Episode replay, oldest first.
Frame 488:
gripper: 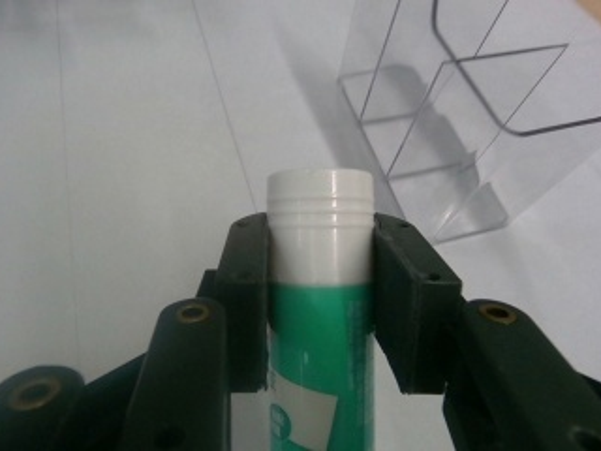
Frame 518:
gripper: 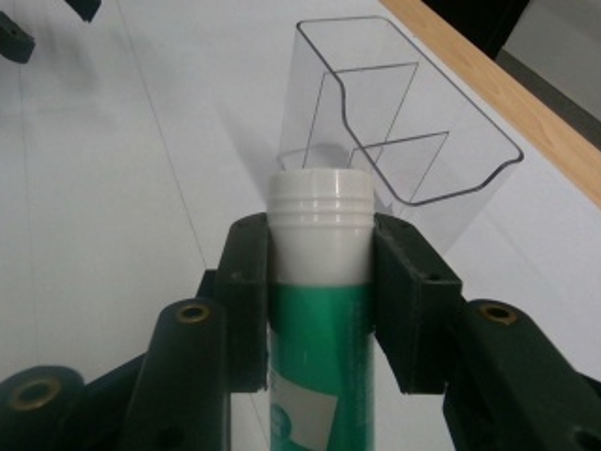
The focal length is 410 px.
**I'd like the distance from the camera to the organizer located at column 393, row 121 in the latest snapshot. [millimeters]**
260

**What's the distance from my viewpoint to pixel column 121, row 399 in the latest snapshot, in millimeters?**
64

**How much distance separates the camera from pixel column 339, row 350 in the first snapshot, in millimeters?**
87

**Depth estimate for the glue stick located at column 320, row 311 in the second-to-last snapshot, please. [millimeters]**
87

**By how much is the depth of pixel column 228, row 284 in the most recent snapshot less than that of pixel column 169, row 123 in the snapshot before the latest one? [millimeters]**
161

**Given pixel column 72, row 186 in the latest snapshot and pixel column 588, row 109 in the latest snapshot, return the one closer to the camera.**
pixel column 72, row 186 in the latest snapshot

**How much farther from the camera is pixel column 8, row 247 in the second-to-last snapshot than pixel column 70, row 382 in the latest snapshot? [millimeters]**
128

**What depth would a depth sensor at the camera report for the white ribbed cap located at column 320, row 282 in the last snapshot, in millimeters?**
88

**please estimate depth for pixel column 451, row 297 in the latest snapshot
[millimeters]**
75

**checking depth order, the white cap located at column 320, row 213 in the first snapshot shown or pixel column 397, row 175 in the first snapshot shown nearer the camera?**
white cap located at column 320, row 213 in the first snapshot shown

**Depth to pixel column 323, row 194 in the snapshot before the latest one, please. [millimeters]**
90

